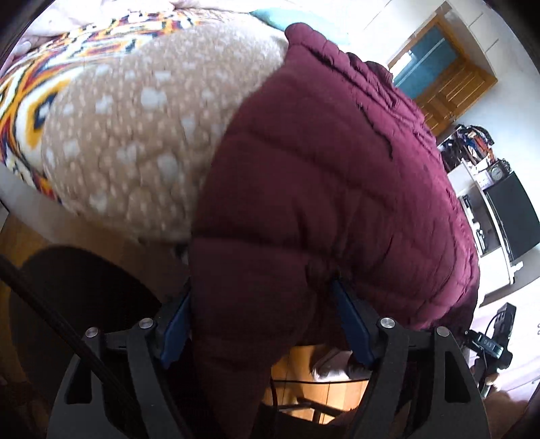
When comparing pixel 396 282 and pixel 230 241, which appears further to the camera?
pixel 396 282

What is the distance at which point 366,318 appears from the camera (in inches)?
2.96

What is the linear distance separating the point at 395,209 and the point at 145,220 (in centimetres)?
16.3

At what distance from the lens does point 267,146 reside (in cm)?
10.1

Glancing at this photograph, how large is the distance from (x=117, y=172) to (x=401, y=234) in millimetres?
186

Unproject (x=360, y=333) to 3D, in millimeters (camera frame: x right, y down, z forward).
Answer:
(37, 44, 71)

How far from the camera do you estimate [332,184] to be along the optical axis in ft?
0.377

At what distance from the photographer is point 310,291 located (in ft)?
0.330

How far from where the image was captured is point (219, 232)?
0.090m

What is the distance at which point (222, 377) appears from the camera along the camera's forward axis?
8.1cm

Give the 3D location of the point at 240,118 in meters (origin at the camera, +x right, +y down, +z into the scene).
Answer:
(-0.016, -0.060, 0.105)

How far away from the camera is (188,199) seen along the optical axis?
0.096 metres

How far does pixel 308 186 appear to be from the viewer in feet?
0.345

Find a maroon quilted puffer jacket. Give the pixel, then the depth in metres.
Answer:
(338, 169), 0.117 metres

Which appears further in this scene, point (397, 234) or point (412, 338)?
point (397, 234)

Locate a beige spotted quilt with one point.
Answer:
[135, 118]

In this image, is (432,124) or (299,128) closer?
(299,128)

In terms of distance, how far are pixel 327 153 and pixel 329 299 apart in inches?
3.35

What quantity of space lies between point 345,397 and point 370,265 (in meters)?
0.679
